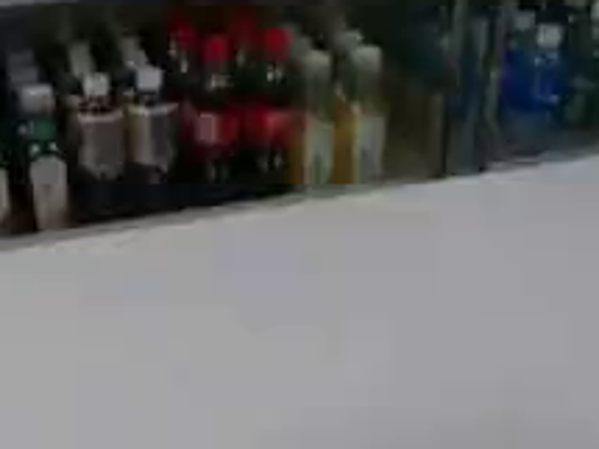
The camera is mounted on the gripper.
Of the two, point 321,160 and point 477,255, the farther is point 321,160.
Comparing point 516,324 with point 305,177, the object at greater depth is point 305,177.
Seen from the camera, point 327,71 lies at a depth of 122 cm.
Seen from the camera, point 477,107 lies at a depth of 119 cm.
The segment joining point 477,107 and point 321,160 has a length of 21 cm.
